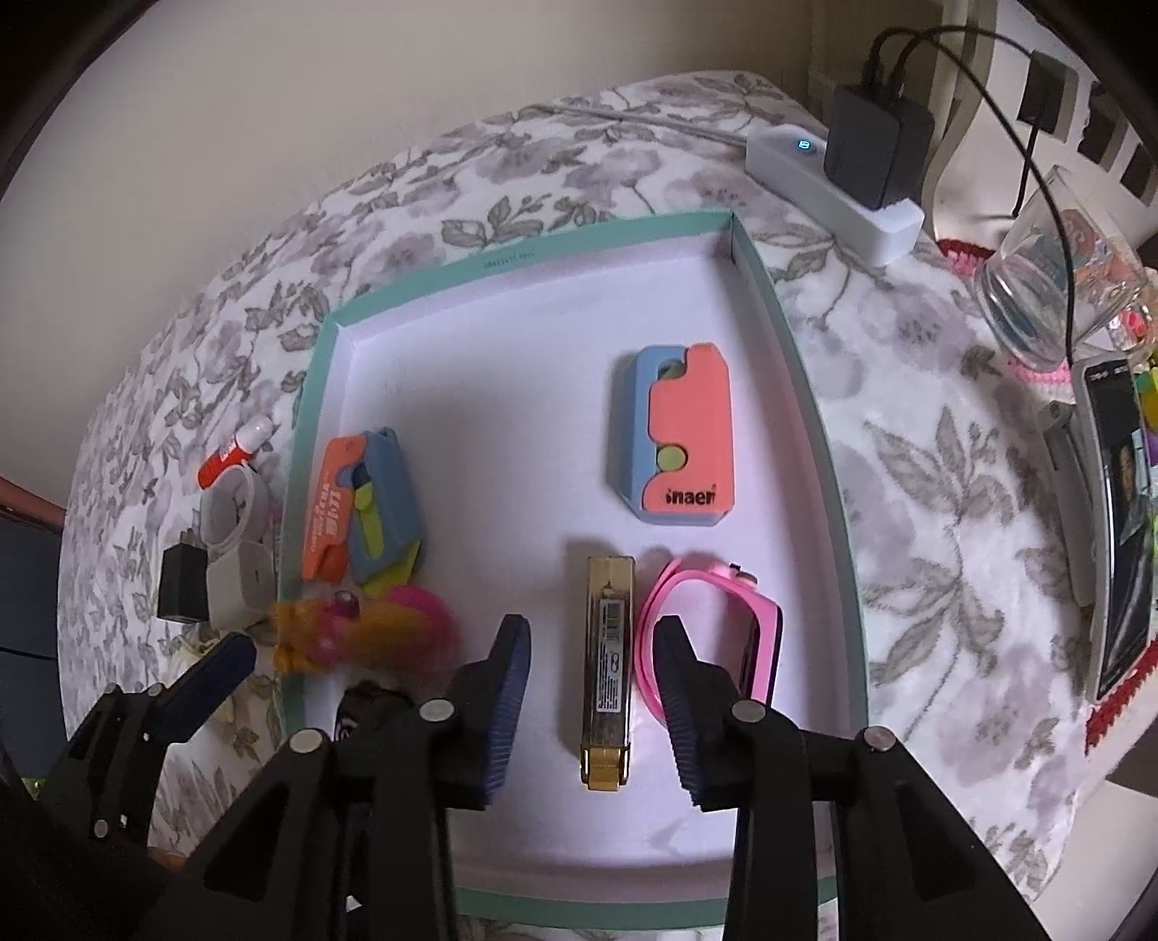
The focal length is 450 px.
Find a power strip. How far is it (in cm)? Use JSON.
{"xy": [786, 158], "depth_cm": 17.9}
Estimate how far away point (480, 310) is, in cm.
21.6
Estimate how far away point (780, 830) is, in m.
0.047
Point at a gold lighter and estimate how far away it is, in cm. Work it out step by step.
Position in the image: (605, 746)
Edge pixels: (584, 672), (631, 674)
Span in the image = √((631 − 584)² + (674 − 672)²) = 47 px
Real span ≈ 1.5 cm
Distance from the camera = focal length × real span / span in the image = 450 × 1.5 / 47 = 14.4 cm
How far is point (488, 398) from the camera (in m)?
0.200
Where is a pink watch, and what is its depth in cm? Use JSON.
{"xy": [761, 651], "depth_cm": 13.0}
